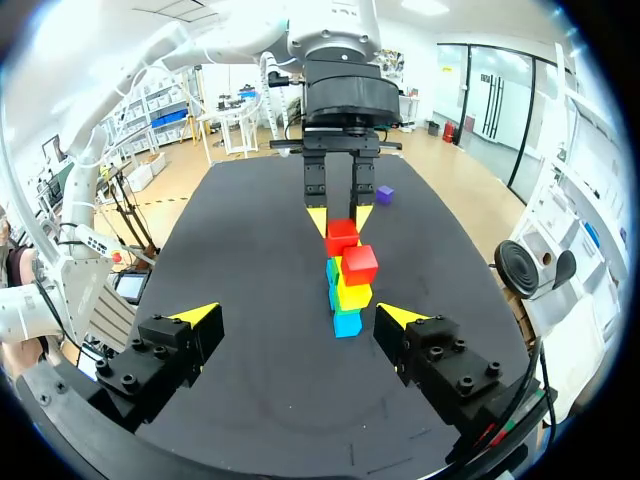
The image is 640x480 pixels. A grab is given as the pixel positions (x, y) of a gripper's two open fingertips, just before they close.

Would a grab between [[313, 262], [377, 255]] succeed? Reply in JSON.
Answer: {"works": true}

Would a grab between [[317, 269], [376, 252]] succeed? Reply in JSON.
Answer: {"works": true}

